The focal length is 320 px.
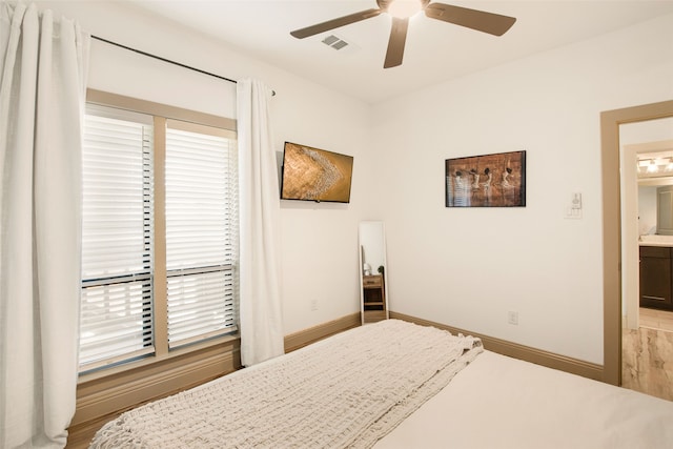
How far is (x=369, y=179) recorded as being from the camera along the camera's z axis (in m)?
4.02

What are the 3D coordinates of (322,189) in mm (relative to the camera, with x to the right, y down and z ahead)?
(-148, -361, 3293)

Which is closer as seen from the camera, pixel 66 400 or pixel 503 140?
pixel 66 400

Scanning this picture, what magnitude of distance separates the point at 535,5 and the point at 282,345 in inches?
126

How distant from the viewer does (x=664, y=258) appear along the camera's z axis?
4500 millimetres

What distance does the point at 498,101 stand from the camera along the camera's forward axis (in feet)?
9.81

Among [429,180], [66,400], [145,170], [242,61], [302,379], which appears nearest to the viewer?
[302,379]

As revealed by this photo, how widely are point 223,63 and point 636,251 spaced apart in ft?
15.8

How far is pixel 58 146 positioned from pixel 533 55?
143 inches

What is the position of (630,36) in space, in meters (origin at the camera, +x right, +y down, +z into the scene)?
(2.18, -1.39, 2.34)

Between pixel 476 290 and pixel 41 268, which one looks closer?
pixel 41 268

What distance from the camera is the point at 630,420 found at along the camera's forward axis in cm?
119

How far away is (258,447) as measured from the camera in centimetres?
106

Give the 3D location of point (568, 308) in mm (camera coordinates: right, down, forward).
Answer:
(1935, 702, 2641)

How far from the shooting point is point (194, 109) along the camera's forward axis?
2477 mm

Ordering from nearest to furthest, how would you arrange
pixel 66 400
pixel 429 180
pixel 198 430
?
pixel 198 430
pixel 66 400
pixel 429 180

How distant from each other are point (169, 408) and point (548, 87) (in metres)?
3.45

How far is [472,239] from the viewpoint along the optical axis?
3.18m

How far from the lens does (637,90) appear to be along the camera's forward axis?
2328 mm

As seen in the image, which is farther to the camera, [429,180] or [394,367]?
[429,180]

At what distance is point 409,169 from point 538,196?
1.34 m

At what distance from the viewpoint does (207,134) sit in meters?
2.55

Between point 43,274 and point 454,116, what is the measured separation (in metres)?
3.52
